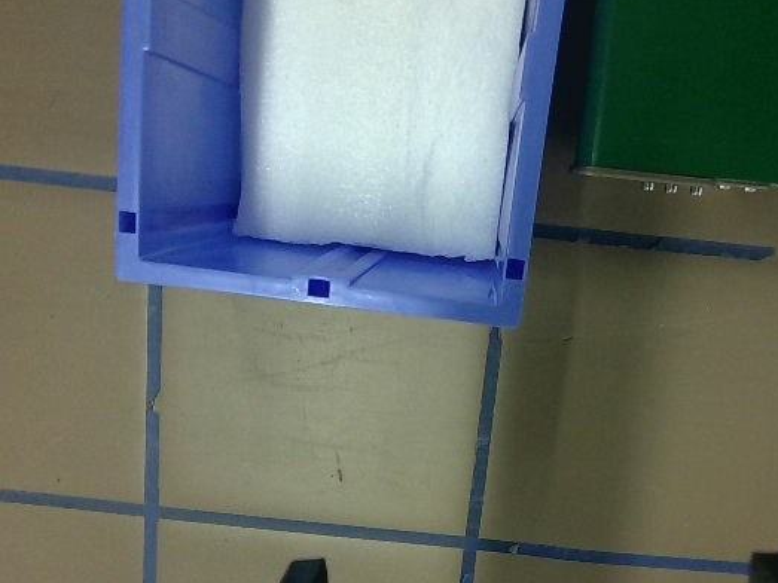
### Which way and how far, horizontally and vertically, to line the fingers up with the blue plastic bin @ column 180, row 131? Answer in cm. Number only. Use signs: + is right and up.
[-16.9, 13.8]

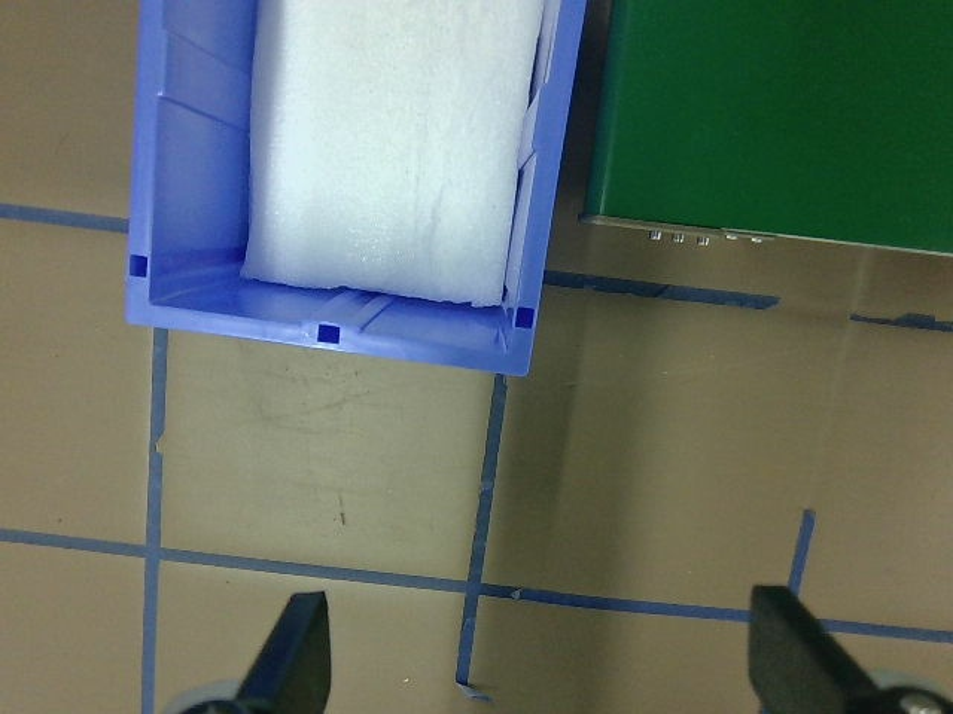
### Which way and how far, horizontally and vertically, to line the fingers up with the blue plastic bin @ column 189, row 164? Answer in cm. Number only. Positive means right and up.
[-16.3, 13.7]

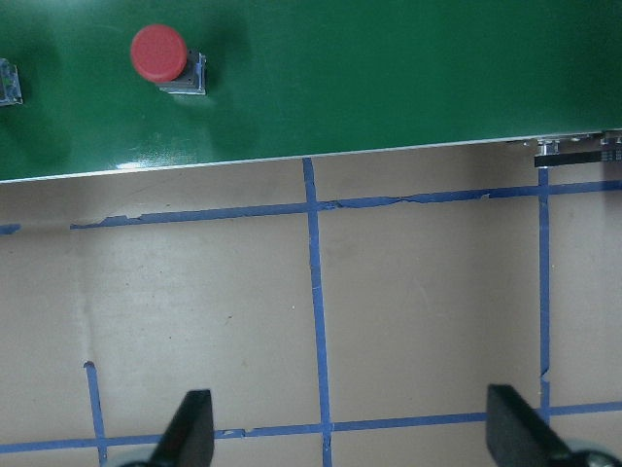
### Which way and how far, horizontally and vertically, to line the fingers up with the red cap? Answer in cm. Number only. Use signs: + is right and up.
[-11.9, 16.9]

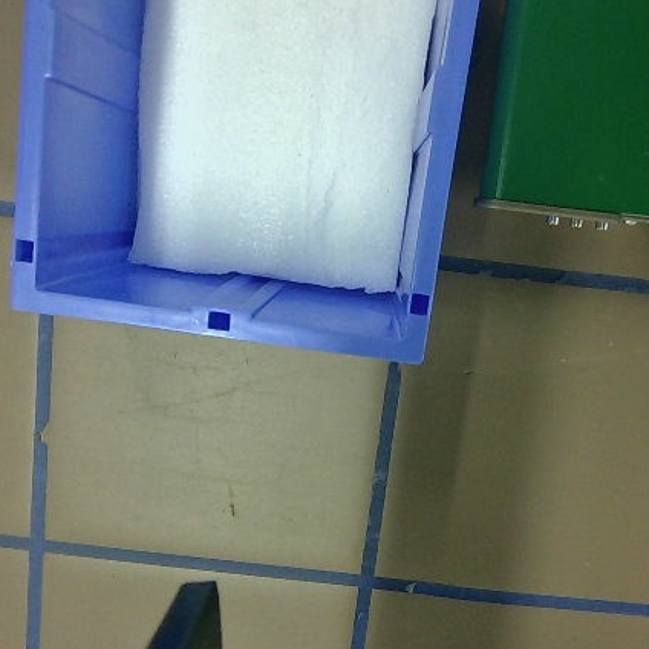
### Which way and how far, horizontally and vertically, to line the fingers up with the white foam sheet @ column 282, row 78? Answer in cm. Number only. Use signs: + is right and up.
[-6.8, 18.6]

